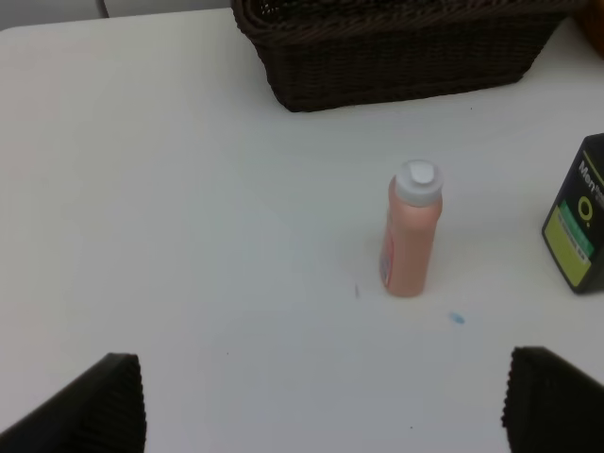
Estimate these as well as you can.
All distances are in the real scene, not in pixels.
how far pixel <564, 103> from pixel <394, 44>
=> Roughly 18.3 cm
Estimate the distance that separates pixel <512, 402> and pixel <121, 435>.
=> Roughly 7.9 cm
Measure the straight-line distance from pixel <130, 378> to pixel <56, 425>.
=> Roughly 2.5 cm
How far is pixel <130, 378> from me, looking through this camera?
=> Roughly 11.5 cm
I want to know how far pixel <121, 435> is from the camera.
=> Roughly 11.0 cm
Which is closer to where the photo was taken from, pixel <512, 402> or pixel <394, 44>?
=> Pixel <512, 402>
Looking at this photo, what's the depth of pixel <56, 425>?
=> Roughly 9.0 cm
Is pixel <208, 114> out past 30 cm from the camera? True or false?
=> True
